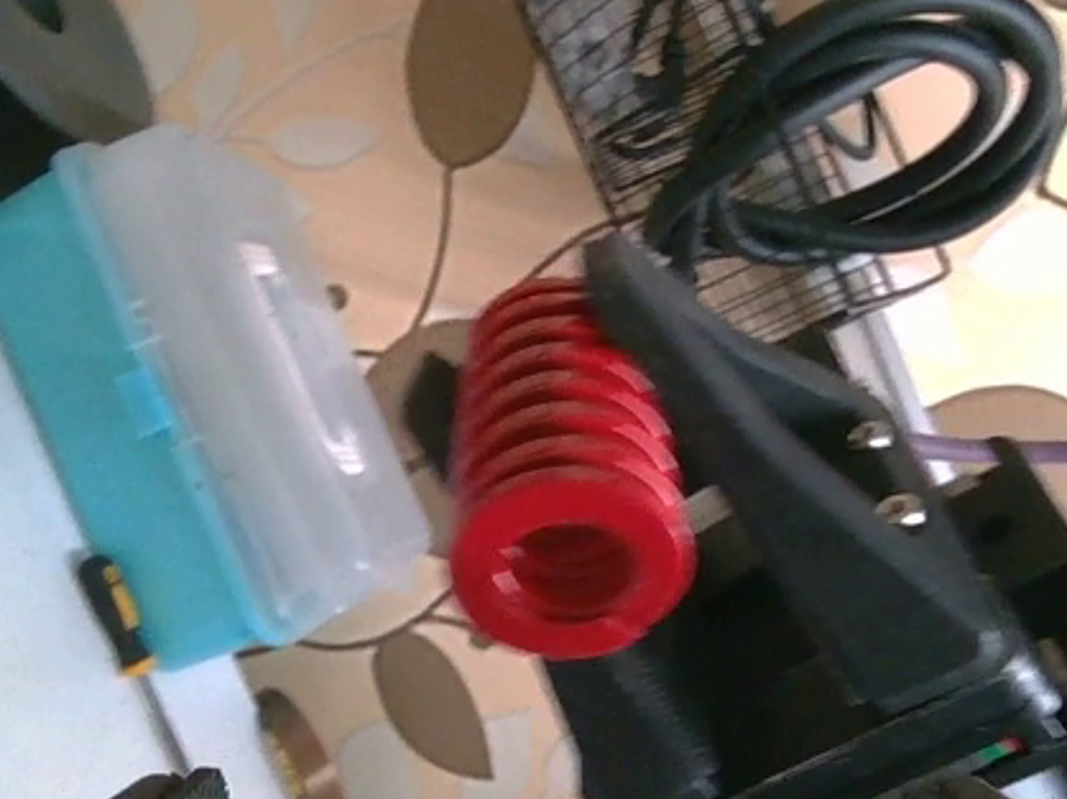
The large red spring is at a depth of 125 mm.
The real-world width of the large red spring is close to 28 mm.
